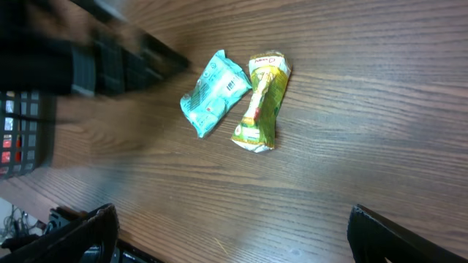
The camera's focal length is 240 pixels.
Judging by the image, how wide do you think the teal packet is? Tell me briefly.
Around 7.1 cm across.
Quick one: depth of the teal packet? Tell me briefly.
36.9 cm, roughly.
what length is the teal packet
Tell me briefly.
About 11.5 cm.
